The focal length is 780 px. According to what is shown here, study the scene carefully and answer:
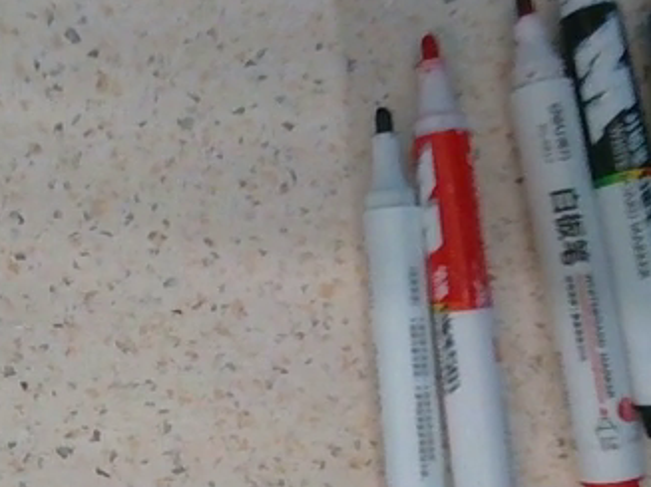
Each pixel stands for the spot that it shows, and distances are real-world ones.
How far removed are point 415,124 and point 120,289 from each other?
0.297 feet

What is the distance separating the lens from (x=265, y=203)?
0.211 m

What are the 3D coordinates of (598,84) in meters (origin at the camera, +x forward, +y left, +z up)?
(0.193, -0.067, 0.039)

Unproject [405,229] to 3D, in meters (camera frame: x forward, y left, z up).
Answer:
(0.194, -0.020, 0.003)

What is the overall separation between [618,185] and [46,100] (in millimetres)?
152

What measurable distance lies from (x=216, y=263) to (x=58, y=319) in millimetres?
46

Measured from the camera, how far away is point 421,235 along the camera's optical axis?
19.5cm

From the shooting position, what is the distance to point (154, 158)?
0.705 feet

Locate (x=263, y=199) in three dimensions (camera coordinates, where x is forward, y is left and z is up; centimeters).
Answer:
(21.1, 1.6, 1.1)

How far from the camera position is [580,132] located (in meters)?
0.194

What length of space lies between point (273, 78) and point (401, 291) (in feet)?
0.224

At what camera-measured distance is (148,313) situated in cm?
21.0

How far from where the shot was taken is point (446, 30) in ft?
0.698

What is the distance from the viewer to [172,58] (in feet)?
0.714

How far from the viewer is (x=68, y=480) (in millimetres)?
207

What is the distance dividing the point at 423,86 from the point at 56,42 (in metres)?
0.101

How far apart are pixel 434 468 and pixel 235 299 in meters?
0.068

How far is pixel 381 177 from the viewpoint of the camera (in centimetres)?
19.9
